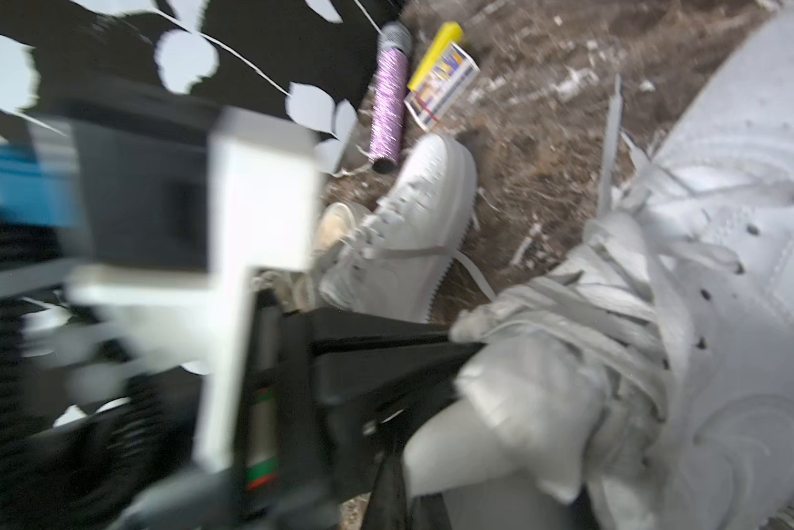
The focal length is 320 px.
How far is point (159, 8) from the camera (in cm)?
43.8
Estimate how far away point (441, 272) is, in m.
0.31
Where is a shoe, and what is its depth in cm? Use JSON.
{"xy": [384, 277], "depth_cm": 25.5}
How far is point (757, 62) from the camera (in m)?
0.13
